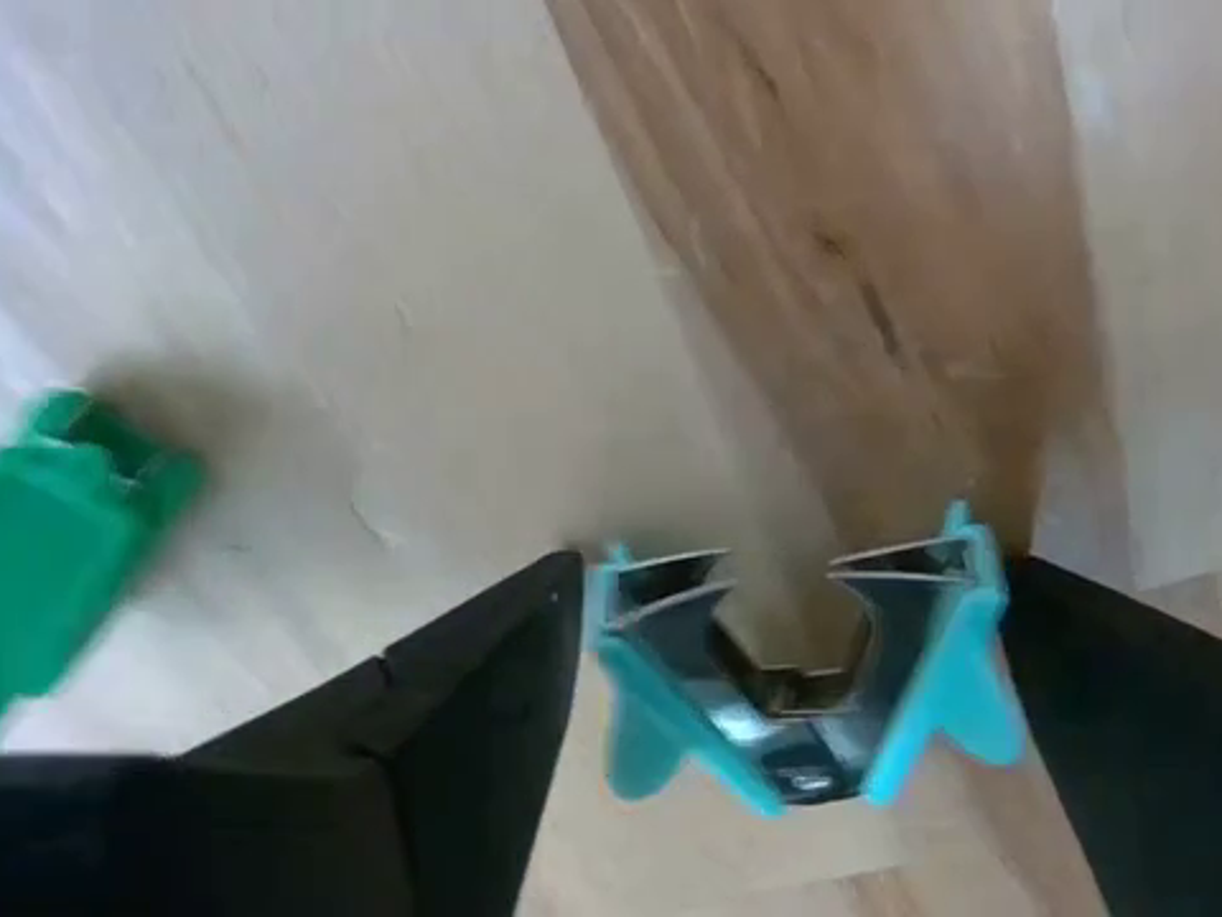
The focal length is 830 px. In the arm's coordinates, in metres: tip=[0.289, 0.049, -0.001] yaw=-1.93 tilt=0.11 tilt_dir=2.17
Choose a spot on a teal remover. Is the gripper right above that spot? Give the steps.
Teal remover: pixel (795, 686)
Spot straight below the gripper: (802, 599)
Error right in the picture ≈ -0.001 m
Error up in the picture ≈ -0.007 m
Picture right, in the arm's axes = (cos(yaw), sin(yaw)) = (cos(-1.93), sin(-1.93)) = (-0.352, -0.936)
Picture up, in the arm's axes = (-sin(yaw), cos(yaw)) = (0.936, -0.352)
Move = error right * picture right + error up * picture up = -0.001 * (-0.352, -0.936) + (-0.007) * (0.936, -0.352) = (-0.006, 0.003) m
New position = tip + move = (0.289, 0.049) + (-0.006, 0.003) = (0.283, 0.052) m
Distance to move = sqrt((-0.006)^2 + 0.003^2) = 0.007 m
Lined up (within 0.02 m)? 0.007 < 0.02, so yes
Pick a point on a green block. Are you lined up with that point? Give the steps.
Green block: pixel (21, 566)
Spot straight below the gripper: (802, 599)
Error right in the picture ≈ -0.085 m
Error up in the picture ≈ 0.017 m
Picture right, in the arm's axes = (cos(yaw), sin(yaw)) = (cos(-1.93), sin(-1.93)) = (-0.352, -0.936)
Picture up, in the arm's axes = (-sin(yaw), cos(yaw)) = (0.936, -0.352)
Move = error right * picture right + error up * picture up = -0.085 * (-0.352, -0.936) + 0.017 * (0.936, -0.352) = (0.046, 0.074) m
New position = tip + move = (0.289, 0.049) + (0.046, 0.074) = (0.335, 0.123) m
Distance to move = sqrt(0.046^2 + 0.074^2) = 0.087 m
Lined up (within 0.02 m)? 0.087 >= 0.02, so no
